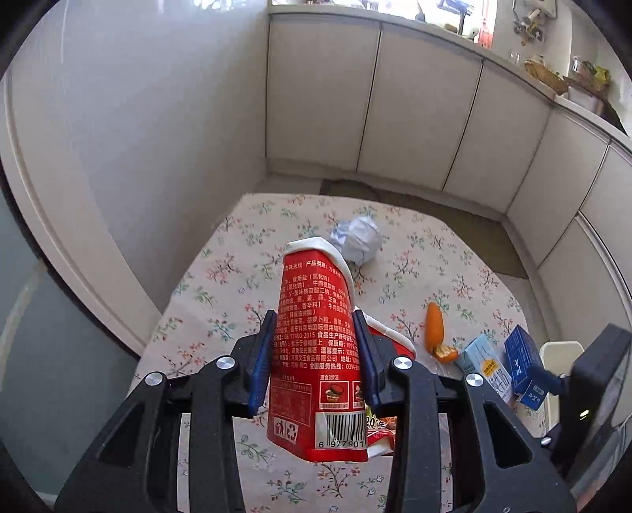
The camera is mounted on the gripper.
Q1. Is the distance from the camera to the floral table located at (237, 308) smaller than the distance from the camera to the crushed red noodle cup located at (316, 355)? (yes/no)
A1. No

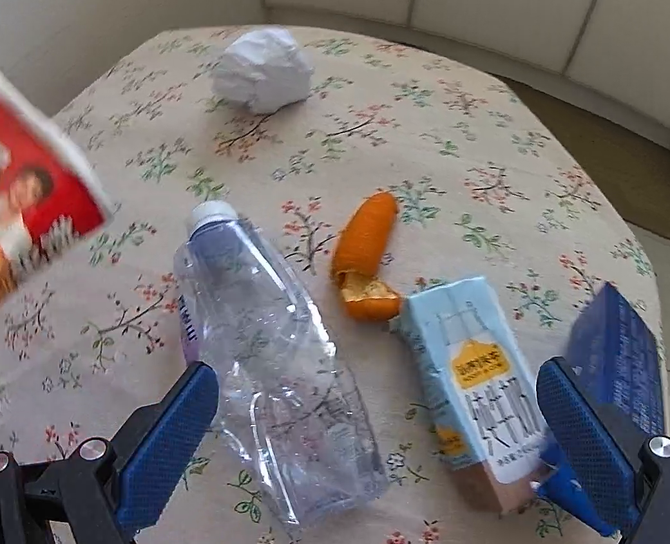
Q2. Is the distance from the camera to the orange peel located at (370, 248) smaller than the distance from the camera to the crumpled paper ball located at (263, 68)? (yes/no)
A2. Yes

